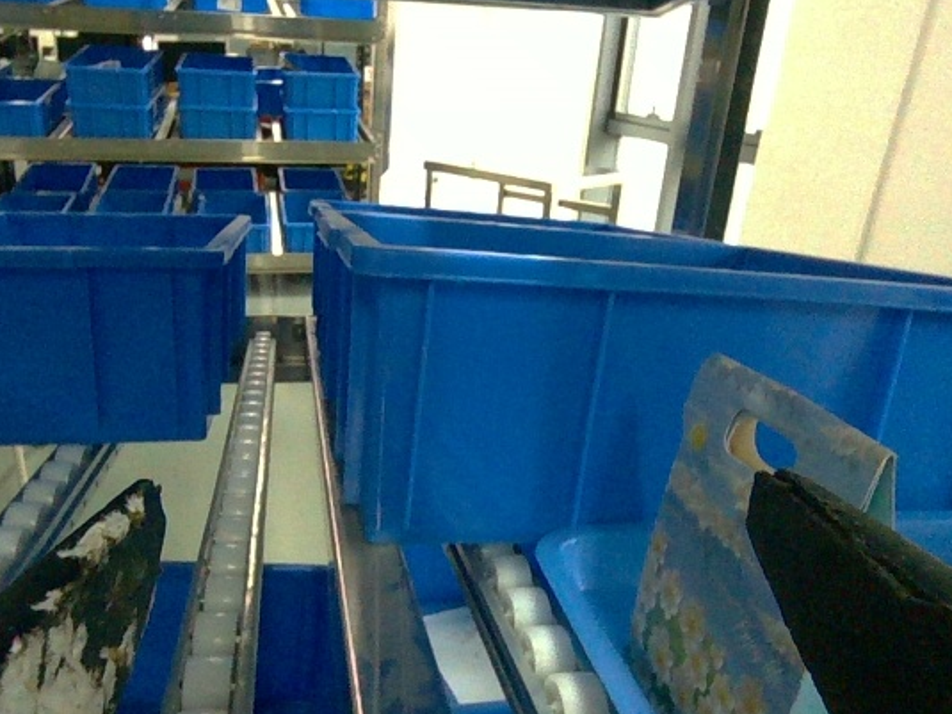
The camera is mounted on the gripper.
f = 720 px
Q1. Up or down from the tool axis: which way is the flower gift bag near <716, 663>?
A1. down

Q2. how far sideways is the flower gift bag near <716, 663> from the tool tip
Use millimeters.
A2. 112 mm to the right

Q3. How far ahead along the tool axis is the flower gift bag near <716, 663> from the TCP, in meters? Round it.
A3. 0.10 m

